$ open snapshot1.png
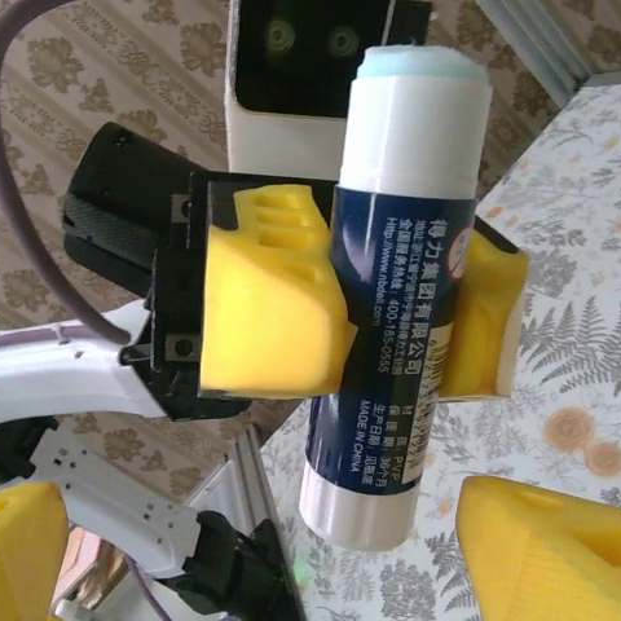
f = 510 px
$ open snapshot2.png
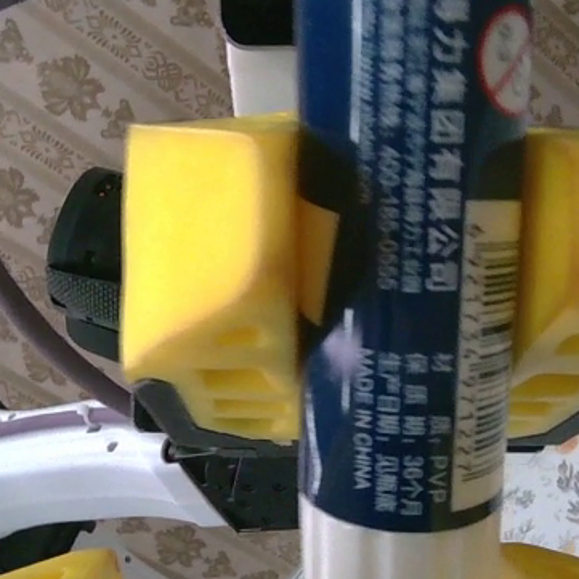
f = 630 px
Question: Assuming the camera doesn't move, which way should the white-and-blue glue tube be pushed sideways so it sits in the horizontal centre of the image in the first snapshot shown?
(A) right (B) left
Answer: (B)

